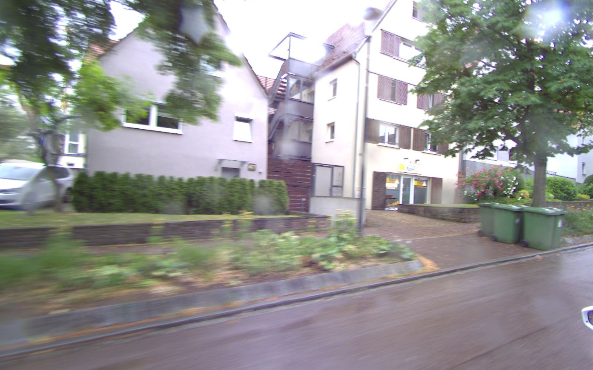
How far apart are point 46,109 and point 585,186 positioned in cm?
3815

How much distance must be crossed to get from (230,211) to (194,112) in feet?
19.6

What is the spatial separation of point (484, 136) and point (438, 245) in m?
7.22

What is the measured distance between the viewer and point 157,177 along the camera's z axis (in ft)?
37.4

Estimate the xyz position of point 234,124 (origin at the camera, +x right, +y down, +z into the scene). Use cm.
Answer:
(-288, -272, 1456)

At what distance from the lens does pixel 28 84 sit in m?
6.22

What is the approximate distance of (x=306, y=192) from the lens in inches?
658

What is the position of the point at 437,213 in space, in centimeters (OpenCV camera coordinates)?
(678, 134, 1486)

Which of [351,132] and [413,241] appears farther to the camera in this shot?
[351,132]

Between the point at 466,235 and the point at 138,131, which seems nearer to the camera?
the point at 466,235

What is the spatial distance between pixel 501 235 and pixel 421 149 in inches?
467

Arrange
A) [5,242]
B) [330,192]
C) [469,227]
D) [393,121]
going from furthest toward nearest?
1. [393,121]
2. [330,192]
3. [469,227]
4. [5,242]

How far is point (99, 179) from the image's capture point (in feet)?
34.6

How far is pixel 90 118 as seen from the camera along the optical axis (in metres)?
10.6

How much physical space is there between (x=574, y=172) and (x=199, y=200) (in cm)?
3708

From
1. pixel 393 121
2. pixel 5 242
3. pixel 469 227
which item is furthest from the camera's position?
pixel 393 121

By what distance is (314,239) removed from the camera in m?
6.02

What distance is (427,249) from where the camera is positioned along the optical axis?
289 inches

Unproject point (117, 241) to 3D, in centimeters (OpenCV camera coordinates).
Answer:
(-409, 123, 704)

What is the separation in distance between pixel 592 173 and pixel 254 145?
32778 mm

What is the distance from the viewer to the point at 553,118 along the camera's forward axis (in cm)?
1062

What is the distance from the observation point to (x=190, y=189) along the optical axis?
11464mm

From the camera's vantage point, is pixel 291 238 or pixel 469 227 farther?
pixel 469 227
